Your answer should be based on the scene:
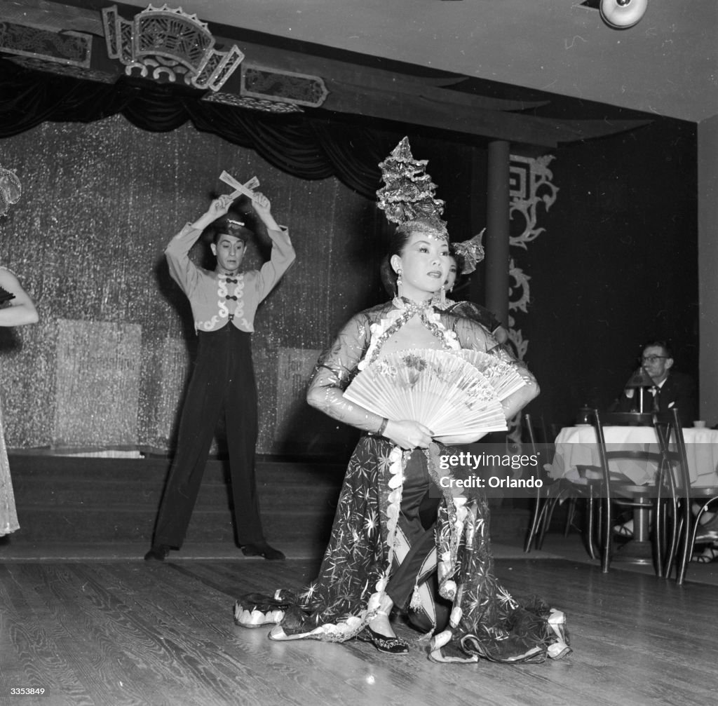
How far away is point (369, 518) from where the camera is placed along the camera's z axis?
8.42 ft

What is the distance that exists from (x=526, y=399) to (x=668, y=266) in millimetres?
5856

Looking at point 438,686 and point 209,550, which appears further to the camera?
point 209,550

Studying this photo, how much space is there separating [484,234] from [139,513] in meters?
3.57

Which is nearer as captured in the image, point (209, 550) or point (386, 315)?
point (386, 315)

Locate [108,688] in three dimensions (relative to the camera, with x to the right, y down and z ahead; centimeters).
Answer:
(-56, 74, 191)

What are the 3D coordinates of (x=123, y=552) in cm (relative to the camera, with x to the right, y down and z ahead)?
(-126, 107, 462)

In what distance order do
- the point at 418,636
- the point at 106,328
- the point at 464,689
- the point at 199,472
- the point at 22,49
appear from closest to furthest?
the point at 464,689 → the point at 418,636 → the point at 199,472 → the point at 22,49 → the point at 106,328

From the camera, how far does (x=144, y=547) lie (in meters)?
4.88

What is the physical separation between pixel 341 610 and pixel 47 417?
516cm

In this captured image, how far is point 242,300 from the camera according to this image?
477 centimetres

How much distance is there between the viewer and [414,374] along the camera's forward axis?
2.37 metres

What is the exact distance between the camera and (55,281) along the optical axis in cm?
712

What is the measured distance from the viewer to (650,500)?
4.69 metres

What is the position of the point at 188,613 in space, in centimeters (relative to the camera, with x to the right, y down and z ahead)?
(-58, 88, 291)

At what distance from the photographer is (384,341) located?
8.55 feet

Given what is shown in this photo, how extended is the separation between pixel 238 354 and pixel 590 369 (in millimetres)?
3789

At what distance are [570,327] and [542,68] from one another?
2157 millimetres

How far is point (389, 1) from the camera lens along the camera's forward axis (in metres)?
5.88

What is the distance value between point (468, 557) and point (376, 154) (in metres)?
5.04

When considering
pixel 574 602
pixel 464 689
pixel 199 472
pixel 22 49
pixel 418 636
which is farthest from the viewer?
pixel 22 49

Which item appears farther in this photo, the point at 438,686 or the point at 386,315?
the point at 386,315

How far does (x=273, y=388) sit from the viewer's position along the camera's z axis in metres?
7.74
